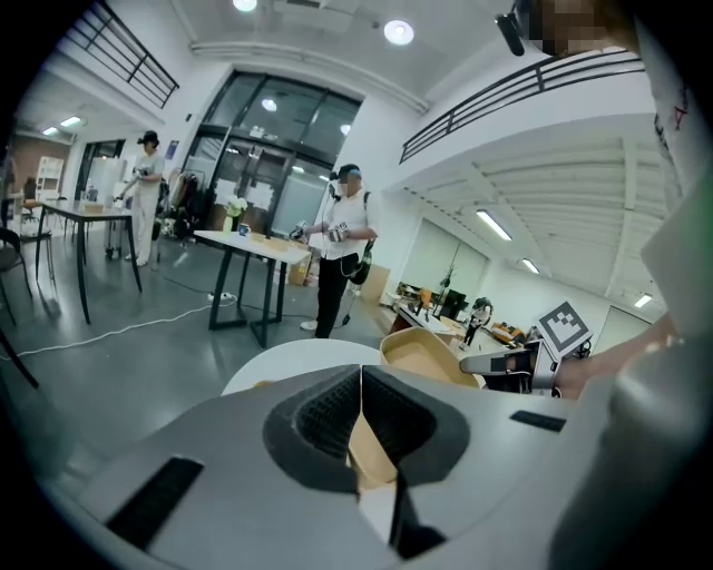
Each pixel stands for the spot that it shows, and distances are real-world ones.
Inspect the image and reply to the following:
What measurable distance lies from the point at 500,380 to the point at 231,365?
51.35 inches

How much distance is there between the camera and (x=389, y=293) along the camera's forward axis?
13.201 feet

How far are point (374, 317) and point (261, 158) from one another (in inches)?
159.18

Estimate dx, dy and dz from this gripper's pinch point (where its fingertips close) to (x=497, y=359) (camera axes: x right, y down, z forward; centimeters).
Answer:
(18.2, 5.2, 7.1)

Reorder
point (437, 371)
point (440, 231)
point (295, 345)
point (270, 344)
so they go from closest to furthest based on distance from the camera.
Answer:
point (437, 371) < point (295, 345) < point (270, 344) < point (440, 231)

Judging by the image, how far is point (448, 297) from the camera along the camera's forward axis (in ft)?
15.910

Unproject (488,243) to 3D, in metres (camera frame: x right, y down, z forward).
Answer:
(4.213, -1.293, 4.625)

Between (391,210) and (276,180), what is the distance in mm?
2645

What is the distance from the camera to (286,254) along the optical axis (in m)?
1.065

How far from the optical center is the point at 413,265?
4315 mm

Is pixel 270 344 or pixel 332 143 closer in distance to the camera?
pixel 270 344

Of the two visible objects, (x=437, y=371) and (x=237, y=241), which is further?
(x=237, y=241)

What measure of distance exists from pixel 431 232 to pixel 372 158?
2.362 meters

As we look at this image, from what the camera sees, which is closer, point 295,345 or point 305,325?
point 295,345

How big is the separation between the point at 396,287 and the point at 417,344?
4072 millimetres

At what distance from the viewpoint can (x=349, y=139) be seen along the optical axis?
2977mm

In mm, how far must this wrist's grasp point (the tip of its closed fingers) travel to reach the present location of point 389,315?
3424

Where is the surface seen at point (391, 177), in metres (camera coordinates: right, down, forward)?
(0.681, -2.217, 3.168)

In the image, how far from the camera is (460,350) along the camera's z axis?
10.183ft

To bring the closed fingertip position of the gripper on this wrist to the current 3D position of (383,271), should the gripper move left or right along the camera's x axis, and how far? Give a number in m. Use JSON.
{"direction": "right", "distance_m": 0.585}

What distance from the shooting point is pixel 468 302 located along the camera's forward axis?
525.5cm

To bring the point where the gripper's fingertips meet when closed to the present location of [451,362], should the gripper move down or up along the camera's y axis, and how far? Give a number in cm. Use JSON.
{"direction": "down", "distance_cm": 8.5}

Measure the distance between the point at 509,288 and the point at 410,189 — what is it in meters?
5.226

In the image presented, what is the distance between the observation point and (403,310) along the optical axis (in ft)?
6.236

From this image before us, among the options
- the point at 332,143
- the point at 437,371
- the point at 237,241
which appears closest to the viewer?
the point at 437,371

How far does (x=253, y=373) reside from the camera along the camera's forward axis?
0.836ft

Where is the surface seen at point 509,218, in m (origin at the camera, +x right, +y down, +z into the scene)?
(2.916, -1.245, 2.499)
